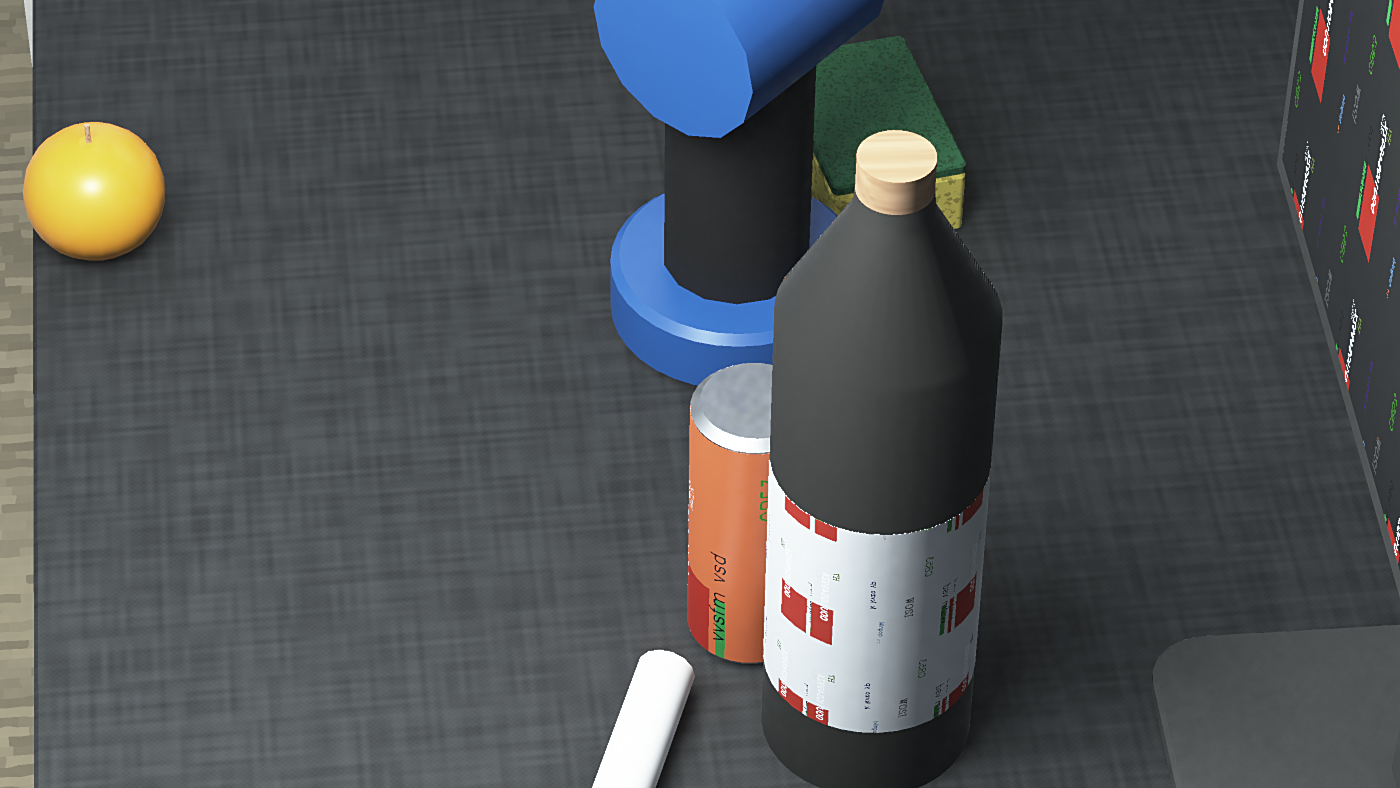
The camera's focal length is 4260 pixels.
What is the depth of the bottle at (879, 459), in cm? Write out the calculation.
Actual span ≈ 8.6 cm
Endpoints: (769, 456), (990, 463)
Apparent span = √((990 − 769)² + (463 − 456)²) = 221 px
Distance = focal length × actual span ÷ apparent span = 4260 × 8.6 ÷ 221 = 165.8 cm
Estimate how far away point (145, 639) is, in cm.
182.6
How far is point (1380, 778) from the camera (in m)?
1.763
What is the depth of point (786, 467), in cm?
166.4
